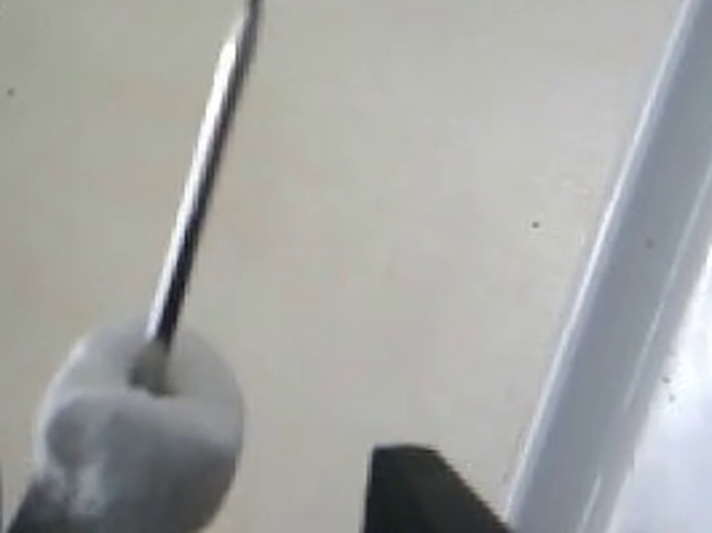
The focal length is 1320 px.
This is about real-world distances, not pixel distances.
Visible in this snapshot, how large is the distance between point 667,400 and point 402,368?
8.1cm

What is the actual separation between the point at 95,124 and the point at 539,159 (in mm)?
250

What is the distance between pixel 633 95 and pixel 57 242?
11.80 inches

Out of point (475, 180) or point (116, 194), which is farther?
point (116, 194)

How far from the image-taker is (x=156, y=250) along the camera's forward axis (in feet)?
1.42

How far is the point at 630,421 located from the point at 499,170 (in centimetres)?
6.6

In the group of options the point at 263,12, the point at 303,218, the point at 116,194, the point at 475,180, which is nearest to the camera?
the point at 475,180

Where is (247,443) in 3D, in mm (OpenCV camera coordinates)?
(-30, 49, 372)

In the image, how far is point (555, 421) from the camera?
0.26 metres

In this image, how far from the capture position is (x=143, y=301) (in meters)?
0.44

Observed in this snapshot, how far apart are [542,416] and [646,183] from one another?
0.163ft

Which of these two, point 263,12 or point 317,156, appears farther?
point 263,12

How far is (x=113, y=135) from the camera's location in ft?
1.56

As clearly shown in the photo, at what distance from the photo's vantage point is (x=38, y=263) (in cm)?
52.3

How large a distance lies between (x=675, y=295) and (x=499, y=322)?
0.166 ft

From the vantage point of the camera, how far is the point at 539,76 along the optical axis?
0.29 m

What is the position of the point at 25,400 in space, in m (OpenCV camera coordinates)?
(-0.132, 0.054, 0.522)

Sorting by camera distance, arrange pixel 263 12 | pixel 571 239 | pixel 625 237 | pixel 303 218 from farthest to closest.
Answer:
pixel 263 12 > pixel 303 218 > pixel 571 239 > pixel 625 237

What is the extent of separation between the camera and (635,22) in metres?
0.26

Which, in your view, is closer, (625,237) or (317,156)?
(625,237)

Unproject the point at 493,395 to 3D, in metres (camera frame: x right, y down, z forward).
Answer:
(0.029, 0.027, 0.288)

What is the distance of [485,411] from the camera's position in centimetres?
29.0

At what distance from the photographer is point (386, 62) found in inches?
13.11
